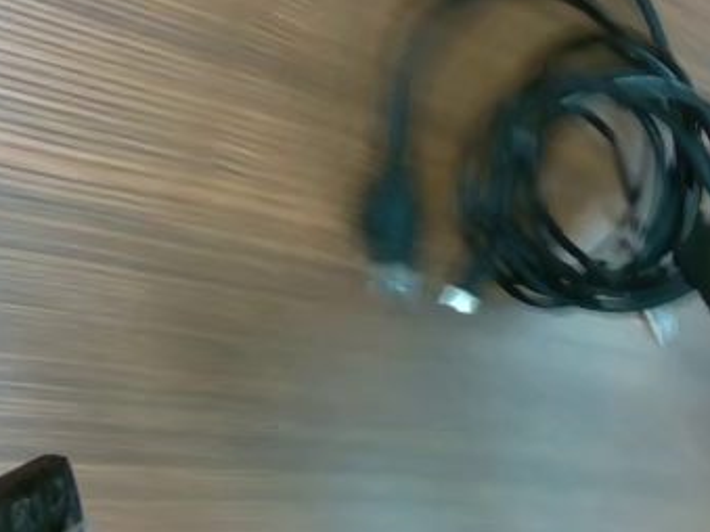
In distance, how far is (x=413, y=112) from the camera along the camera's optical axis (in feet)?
0.748

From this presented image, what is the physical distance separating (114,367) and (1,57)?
9.4cm

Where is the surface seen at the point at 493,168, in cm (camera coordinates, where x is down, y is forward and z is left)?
(-3.5, 24.2, -5.0)

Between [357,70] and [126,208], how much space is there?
83 millimetres

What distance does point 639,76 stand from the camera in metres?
0.245

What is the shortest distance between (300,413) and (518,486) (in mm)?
108

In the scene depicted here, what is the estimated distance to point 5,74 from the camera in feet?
0.618

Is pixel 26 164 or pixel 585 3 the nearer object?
pixel 26 164

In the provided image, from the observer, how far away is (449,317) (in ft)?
0.832

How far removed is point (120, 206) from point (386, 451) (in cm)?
13.1

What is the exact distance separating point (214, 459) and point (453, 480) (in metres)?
0.097

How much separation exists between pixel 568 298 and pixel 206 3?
0.546ft

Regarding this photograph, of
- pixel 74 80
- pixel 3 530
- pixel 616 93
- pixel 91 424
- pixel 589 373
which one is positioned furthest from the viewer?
pixel 589 373

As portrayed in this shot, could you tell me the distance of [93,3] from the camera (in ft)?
0.624

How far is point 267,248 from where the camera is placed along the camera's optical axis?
0.224m

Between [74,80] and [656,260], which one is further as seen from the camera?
[656,260]

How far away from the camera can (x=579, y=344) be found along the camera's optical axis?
27.8 centimetres

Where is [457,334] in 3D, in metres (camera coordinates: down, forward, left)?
(0.026, 0.256, -0.039)

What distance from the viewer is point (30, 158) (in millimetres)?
196

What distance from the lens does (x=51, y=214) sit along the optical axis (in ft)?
0.659

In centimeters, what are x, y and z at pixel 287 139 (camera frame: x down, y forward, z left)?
(-4.0, 21.7, 2.1)

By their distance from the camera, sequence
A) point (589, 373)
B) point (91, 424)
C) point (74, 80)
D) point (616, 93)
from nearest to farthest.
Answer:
point (74, 80), point (91, 424), point (616, 93), point (589, 373)

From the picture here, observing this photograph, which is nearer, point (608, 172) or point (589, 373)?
point (608, 172)
